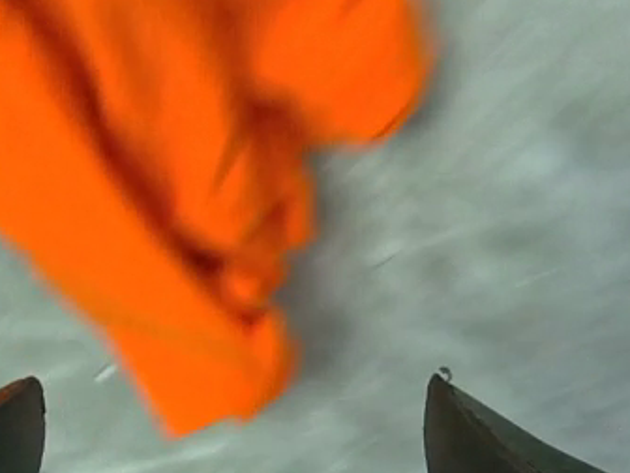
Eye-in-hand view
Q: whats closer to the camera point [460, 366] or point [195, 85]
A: point [195, 85]
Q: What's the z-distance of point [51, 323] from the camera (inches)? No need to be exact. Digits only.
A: 11
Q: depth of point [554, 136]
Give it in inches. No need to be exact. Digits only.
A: 9
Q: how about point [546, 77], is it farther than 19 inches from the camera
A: no
